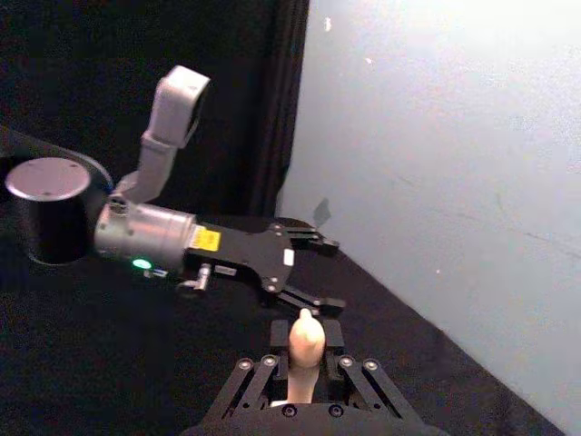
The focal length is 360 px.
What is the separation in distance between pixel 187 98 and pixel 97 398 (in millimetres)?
272

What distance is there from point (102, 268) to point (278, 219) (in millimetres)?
433

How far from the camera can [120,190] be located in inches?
11.26

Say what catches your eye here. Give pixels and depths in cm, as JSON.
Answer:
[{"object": "spoon", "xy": [306, 349], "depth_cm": 14.4}]

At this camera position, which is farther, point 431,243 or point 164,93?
point 431,243

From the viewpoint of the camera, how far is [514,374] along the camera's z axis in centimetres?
42.4

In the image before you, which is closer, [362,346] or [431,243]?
[362,346]

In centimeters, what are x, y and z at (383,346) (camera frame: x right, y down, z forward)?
(12.1, 16.4, 45.6)

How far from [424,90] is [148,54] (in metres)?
0.61

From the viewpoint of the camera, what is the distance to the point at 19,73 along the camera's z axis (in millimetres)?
725

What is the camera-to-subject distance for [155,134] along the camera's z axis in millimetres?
238

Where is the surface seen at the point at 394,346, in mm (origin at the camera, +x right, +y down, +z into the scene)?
(136, 165, 459)

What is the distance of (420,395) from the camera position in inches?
15.14

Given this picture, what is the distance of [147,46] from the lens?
80.0 cm

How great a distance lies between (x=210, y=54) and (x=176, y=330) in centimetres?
68.4

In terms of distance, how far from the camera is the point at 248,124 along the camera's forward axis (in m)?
0.94

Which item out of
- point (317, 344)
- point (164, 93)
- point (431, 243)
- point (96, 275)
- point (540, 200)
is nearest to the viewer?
point (317, 344)

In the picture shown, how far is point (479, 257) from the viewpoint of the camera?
1.533 feet
